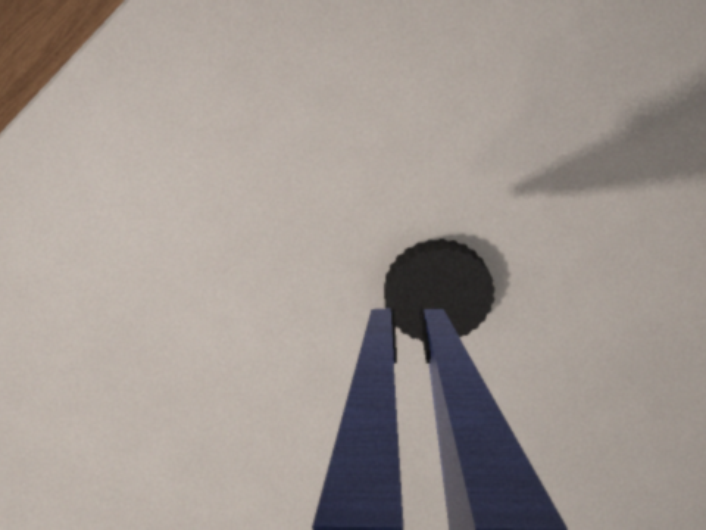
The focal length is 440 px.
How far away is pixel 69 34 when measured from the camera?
1049 millimetres

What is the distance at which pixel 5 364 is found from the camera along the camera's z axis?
27.9cm

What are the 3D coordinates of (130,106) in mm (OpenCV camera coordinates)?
(-101, -72, 206)

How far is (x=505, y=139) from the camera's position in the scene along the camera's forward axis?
0.205 metres

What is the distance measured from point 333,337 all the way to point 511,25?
18.0cm

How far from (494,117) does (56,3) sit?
47.74 inches

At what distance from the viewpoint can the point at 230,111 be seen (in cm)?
20.5

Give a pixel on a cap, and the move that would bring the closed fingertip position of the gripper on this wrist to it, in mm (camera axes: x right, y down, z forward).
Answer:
[439, 286], offset (25, -6, 71)

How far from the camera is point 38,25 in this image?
104.4 centimetres

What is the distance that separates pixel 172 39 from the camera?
7.55 inches

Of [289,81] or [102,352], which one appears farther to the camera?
[102,352]

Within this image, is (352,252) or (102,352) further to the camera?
(102,352)

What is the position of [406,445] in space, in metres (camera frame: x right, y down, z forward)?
(0.037, 0.123, 0.301)

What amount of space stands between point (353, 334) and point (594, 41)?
186 millimetres

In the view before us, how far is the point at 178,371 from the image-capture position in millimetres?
277

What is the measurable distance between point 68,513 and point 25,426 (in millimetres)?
92

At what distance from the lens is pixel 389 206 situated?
223mm

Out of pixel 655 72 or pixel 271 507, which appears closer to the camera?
pixel 655 72
